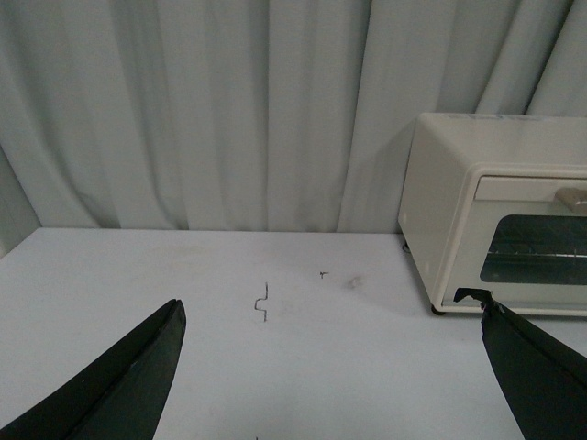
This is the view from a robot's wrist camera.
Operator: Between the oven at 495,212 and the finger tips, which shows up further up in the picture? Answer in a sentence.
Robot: In the picture, the oven at 495,212 appears further up.
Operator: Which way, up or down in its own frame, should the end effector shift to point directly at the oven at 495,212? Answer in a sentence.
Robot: In the end effector's frame, the vertical direction toward the oven at 495,212 is down.
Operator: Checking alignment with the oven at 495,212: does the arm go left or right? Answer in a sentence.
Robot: Horizontally, the oven at 495,212 is offset from the gripper to the right.
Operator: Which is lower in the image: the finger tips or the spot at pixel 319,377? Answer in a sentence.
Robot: The spot at pixel 319,377 is lower in the image.
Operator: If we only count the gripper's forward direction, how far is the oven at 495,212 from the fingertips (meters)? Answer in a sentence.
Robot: The approach depth from the fingertips to the oven at 495,212 is about 0.237 meters.
